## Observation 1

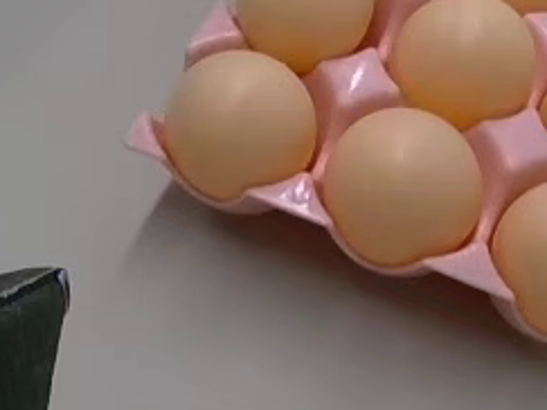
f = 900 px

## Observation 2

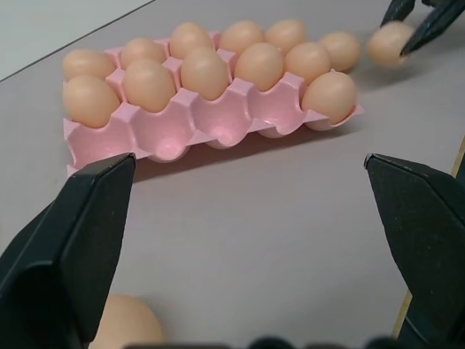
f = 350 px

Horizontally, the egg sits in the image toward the left.
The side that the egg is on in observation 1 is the right.
